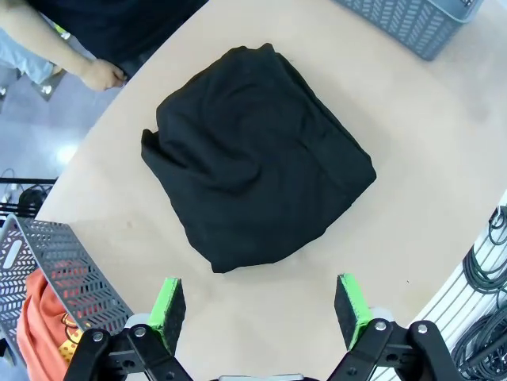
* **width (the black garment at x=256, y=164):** 23.0 cm
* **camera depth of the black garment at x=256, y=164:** 32.1 cm
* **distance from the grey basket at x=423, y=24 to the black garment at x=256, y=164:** 30.4 cm
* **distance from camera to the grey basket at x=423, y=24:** 29.4 cm
